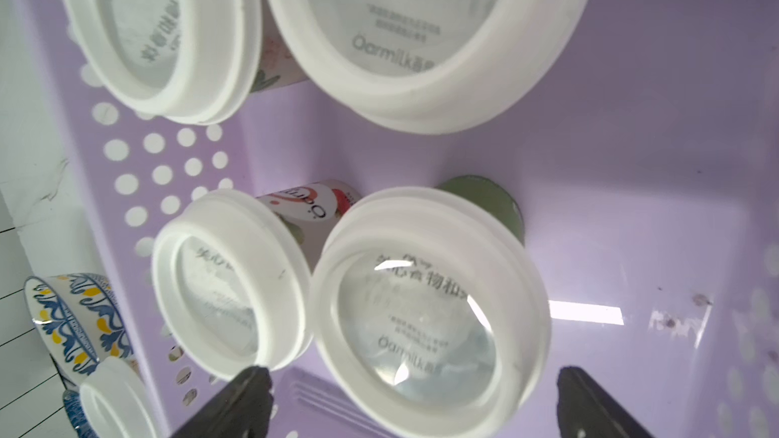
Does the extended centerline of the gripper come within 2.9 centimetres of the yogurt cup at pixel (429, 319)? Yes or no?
yes
